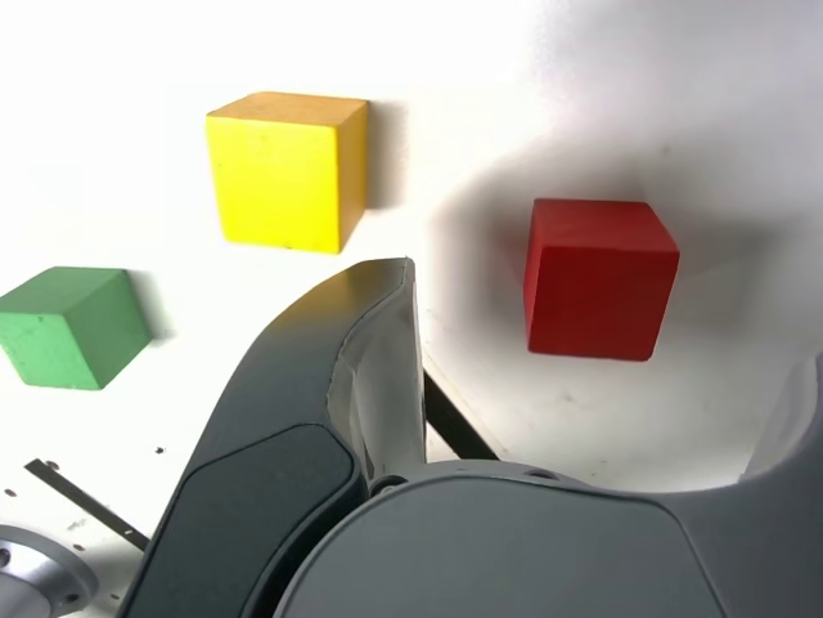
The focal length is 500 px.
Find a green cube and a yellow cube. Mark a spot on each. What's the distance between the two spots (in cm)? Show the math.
Green cube: at (72, 325), depth ~ 20.2 cm
Yellow cube: at (287, 151), depth ~ 14.6 cm
Offset in the image plane ~ 11.4 cm
Depth offset = 20.2 - 14.6 = 5.6 cm
Total distance = sqrt(offset in the image plane**2 + depth offset**2) = sqrt(11.4**2 + 5.6**2) = 12.7 cm
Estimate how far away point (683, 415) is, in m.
0.22
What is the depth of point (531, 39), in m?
0.16
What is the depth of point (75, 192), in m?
0.21
